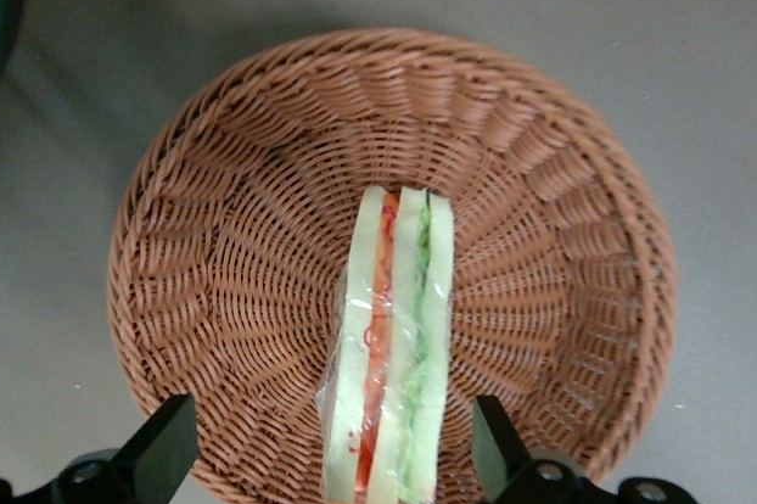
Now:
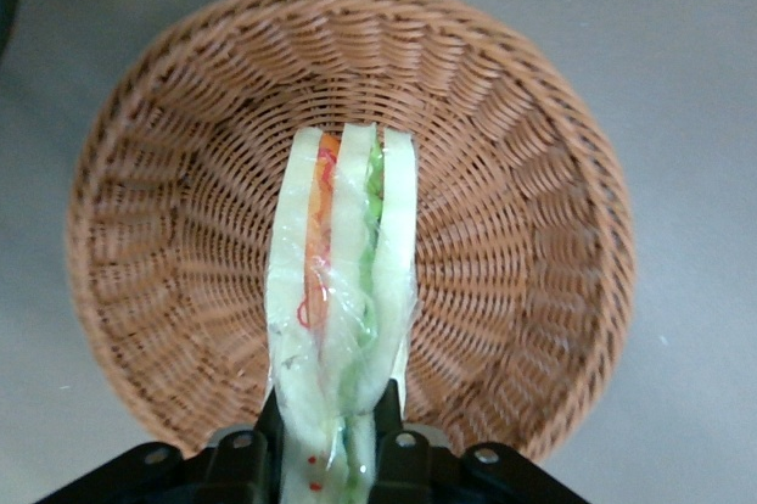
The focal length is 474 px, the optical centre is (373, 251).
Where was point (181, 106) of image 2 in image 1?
[243, 132]
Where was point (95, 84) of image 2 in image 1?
[151, 94]
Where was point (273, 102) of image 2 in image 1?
[331, 136]
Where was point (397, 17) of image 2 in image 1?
[475, 79]
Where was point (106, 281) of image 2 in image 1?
[143, 295]
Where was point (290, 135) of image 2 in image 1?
[344, 173]
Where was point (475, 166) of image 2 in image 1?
[523, 222]
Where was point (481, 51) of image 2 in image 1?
[552, 122]
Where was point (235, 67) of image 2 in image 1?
[302, 101]
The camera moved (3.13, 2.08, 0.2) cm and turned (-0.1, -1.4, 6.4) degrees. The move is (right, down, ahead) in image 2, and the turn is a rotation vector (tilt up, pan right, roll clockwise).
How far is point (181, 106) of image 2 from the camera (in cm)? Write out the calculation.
Same point in image 1: (243, 132)
Lens distortion: small
Corrected for the turn = (243, 132) rotated by (0.1, 1.4, -6.4) degrees = (243, 146)
Parallax in x = 243 - 181 = 62 px
Pixels from centre = 243 - 373 = -130 px
Depth = (focal length × move right - pixels from centre × move ahead) / parallax = (474 × 3.13 - (-130) × 0.2) / 62 = (1483.62 - (-26)) / 62 = 1509.62 / 62 = 24.3 cm
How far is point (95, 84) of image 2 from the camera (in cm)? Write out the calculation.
Same point in image 1: (151, 94)
Lens distortion: small
Corrected for the turn = (151, 94) rotated by (0.1, 1.4, -6.4) degrees = (149, 120)
Parallax in x = 149 - 95 = 54 px
Pixels from centre = 149 - 373 = -224 px
Depth = (focal length × move right - pixels from centre × move ahead) / parallax = (474 × 3.13 - (-224) × 0.2) / 54 = (1483.62 - (-44.8)) / 54 = 1528.42 / 54 = 28.3 cm
